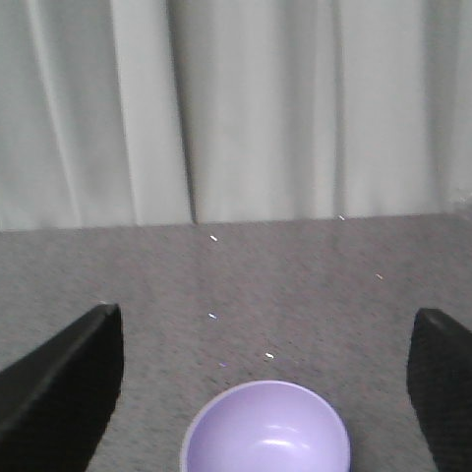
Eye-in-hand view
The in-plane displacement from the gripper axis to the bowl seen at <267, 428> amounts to 0.1cm to the right and 27.0cm down.
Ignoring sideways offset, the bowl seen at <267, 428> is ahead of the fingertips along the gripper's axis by 25.2cm.
